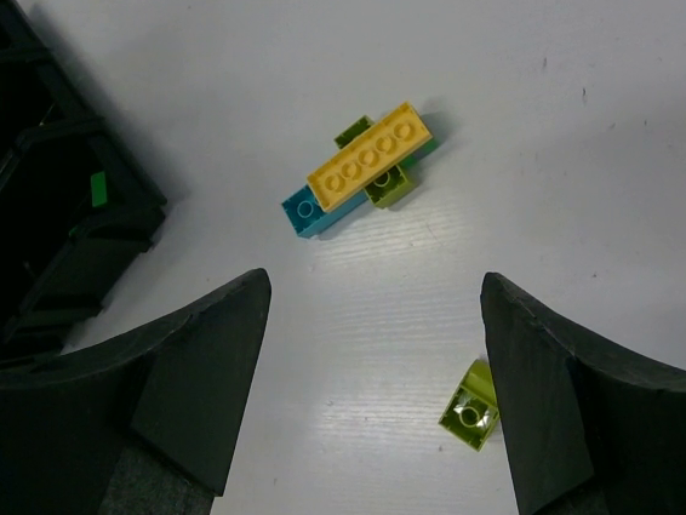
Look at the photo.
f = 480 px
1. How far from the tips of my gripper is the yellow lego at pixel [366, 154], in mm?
212 millimeters
